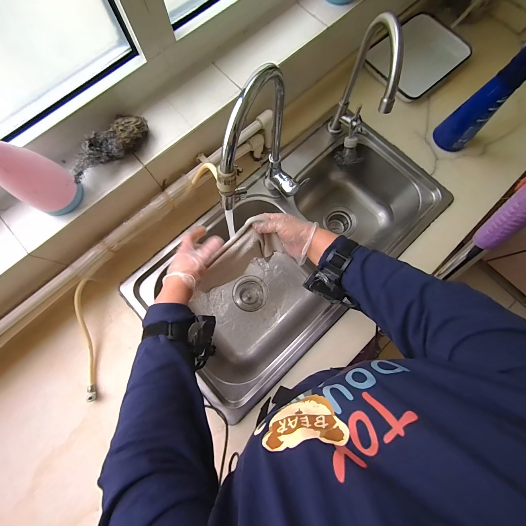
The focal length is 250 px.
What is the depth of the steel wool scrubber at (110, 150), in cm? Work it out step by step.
Opposite edges: (72, 171), (148, 127)
Actual span: about 15.9 cm
Apparent span = sqrt((148 - 72)^2 + (171 - 127)^2) = 88 px
Distance = focal length * actual span / apparent span = 250 * 15.9 / 88 = 45.2 cm
